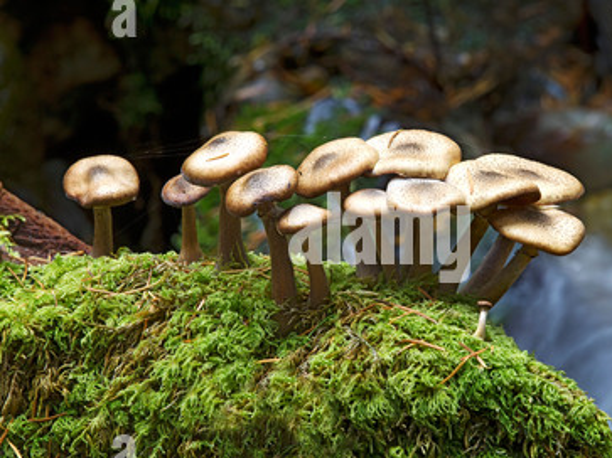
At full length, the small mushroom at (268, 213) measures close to 2.7 inches.
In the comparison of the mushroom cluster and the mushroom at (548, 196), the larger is the mushroom cluster.
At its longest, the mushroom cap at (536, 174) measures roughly 2.3 inches.
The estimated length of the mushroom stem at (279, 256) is 2.1 inches.
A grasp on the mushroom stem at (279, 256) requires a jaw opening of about 0.4 inches.
